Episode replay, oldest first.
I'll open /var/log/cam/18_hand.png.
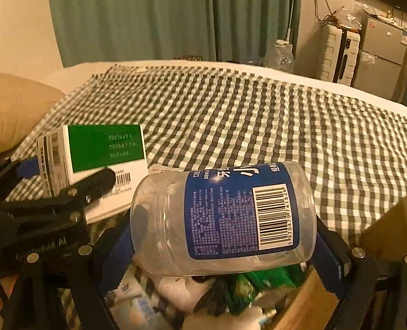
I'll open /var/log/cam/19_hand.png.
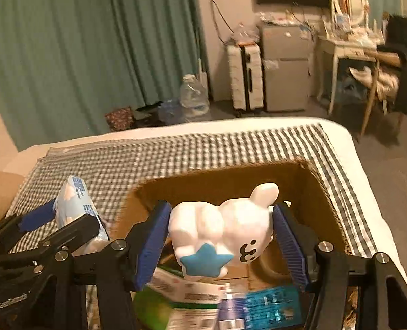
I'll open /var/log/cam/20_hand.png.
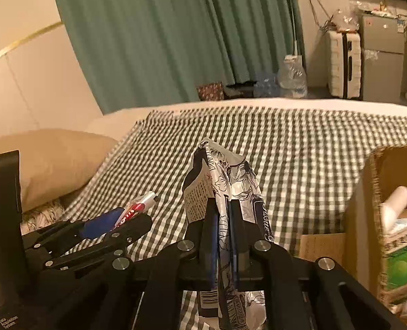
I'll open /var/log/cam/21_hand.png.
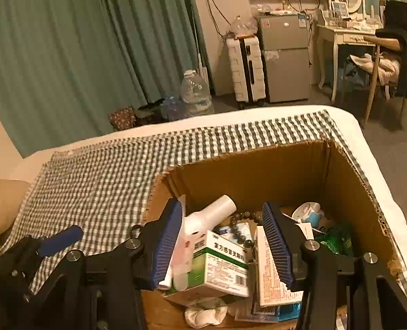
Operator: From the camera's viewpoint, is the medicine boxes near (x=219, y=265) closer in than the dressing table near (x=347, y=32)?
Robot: yes
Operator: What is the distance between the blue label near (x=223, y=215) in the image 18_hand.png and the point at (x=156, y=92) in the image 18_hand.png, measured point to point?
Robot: around 0.391 meters
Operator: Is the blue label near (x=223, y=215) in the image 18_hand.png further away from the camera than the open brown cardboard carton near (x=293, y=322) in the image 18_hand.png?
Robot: no
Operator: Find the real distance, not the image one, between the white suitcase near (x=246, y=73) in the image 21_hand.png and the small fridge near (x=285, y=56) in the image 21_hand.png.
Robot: around 0.363 meters
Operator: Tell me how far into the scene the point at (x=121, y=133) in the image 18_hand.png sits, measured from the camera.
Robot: around 0.166 meters
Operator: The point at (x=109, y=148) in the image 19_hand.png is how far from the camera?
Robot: around 0.640 meters
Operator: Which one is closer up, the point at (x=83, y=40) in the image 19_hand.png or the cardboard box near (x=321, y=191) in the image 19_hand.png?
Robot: the cardboard box near (x=321, y=191) in the image 19_hand.png
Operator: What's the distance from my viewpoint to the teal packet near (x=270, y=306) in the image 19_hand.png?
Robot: around 0.239 meters
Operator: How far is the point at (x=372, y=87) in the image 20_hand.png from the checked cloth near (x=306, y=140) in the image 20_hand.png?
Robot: around 1.502 meters
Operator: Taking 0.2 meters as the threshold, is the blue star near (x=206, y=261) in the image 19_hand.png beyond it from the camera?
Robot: no
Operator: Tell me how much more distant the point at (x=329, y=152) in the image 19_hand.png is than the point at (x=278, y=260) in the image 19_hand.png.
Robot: around 0.134 meters
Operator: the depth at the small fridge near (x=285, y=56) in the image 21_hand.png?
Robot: around 1.439 meters
